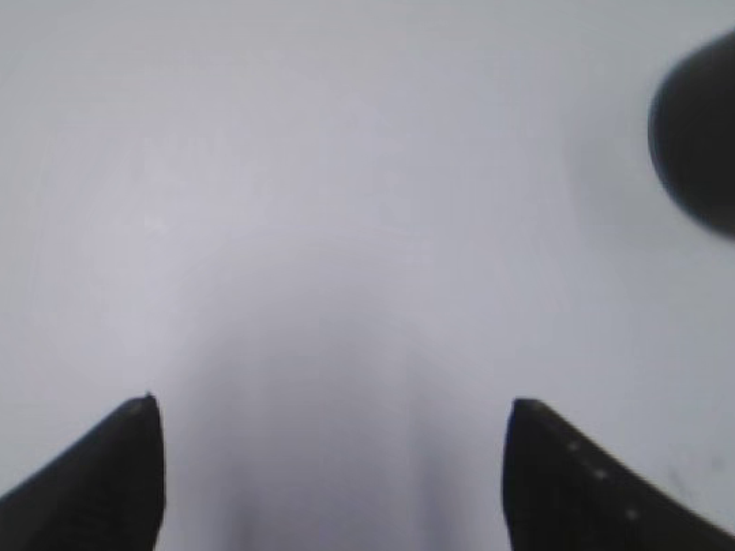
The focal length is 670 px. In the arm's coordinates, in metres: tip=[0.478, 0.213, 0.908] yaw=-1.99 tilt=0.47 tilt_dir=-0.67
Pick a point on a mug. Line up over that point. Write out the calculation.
Mug: at (707, 132)
Where the gripper would land: (284, 390)
Gap right in the image ~ 0.154 m
Gap up in the image ~ 0.098 m
Image right, in the arm's axes = (cos(yaw), sin(yaw)) = (cos(-1.99), sin(-1.99)) = (-0.407, -0.913)
Image up, in the arm's axes = (-sin(yaw), cos(yaw)) = (0.913, -0.407)
Move = gap right * image right + gap up * image up = 0.154 * (-0.407, -0.913) + 0.098 * (0.913, -0.407) = (0.027, -0.180) m
Goal = tip + move = (0.478, 0.213) + (0.027, -0.180) = (0.505, 0.033) m
Length of the move = sqrt(0.027**2 + (-0.180)**2) = 0.182 m
Lined up before the move (within 0.02 m)? 0.182 >= 0.02, so no
